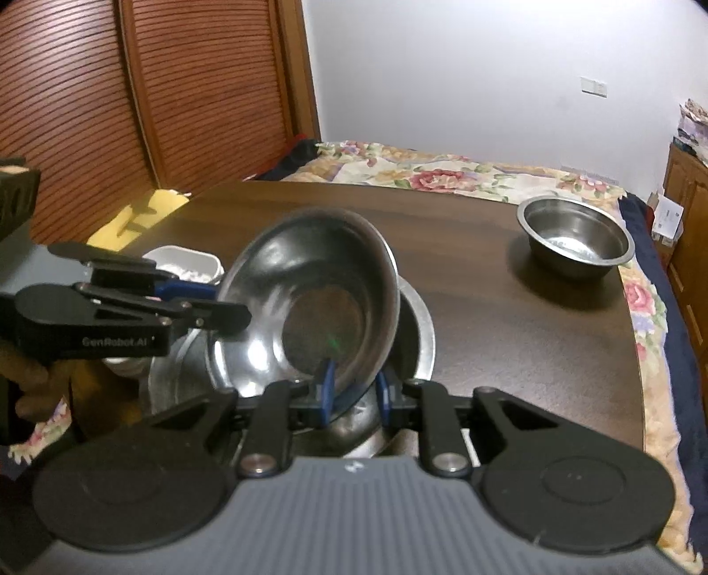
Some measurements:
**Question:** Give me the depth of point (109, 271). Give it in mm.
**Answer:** 160 millimetres

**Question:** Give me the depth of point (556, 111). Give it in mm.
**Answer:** 1431 millimetres

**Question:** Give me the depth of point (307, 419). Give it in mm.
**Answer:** 92 millimetres

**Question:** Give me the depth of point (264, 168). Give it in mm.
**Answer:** 1257 millimetres

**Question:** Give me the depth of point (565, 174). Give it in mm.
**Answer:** 1073 millimetres

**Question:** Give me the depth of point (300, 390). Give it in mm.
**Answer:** 98 millimetres

